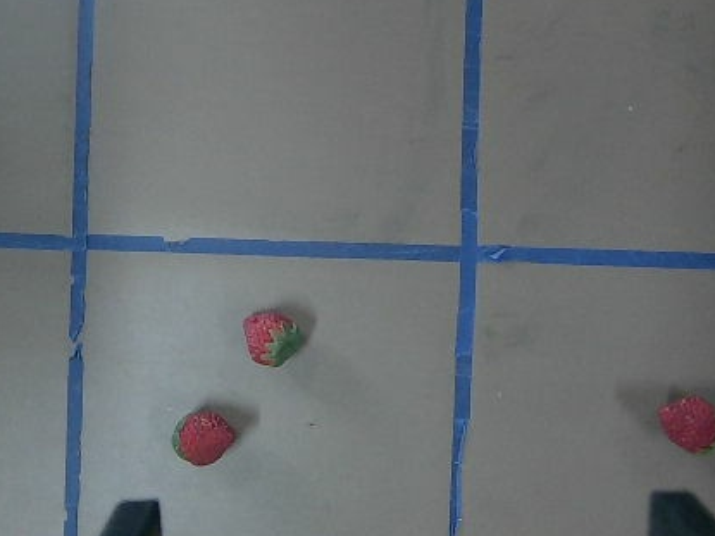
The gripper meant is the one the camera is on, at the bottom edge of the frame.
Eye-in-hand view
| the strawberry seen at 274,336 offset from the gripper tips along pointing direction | 30.5 cm |
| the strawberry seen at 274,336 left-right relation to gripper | left |
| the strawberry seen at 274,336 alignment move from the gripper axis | 5.4 cm left / 3.9 cm down |
